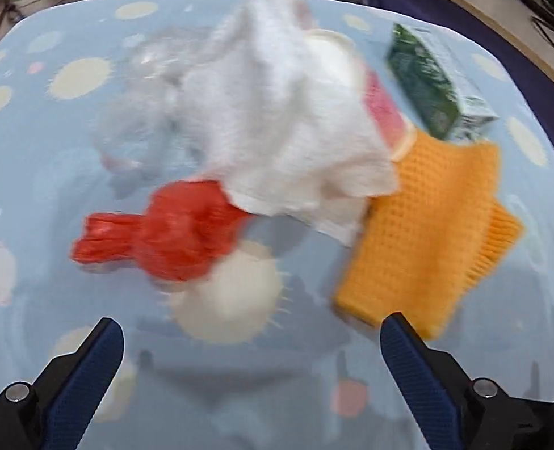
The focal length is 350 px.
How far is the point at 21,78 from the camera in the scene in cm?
25.2

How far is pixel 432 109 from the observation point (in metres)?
0.25

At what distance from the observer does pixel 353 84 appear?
14.4cm

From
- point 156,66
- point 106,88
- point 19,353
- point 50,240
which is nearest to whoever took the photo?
point 19,353

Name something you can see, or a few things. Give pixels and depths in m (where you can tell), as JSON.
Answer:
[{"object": "orange foam net", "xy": [424, 226]}, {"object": "white tissue", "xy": [294, 123], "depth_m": 0.142}, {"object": "crumpled red wrapper", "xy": [163, 231], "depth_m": 0.145}]

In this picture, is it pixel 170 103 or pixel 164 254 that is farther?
pixel 170 103

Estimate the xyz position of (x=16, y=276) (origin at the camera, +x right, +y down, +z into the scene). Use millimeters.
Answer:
(-152, 31, 162)

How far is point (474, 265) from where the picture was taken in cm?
17.4

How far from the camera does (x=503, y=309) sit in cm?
19.3

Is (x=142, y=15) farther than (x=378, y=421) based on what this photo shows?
Yes

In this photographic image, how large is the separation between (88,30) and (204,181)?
28.9 centimetres

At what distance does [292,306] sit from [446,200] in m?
0.11

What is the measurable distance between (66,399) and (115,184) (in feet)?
0.53

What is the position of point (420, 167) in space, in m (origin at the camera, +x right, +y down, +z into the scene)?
(0.089, -0.035, 0.201)

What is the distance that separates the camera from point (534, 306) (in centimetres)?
19.7

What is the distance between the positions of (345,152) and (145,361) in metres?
0.14

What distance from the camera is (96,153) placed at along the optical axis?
213 millimetres

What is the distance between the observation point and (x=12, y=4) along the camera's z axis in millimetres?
389
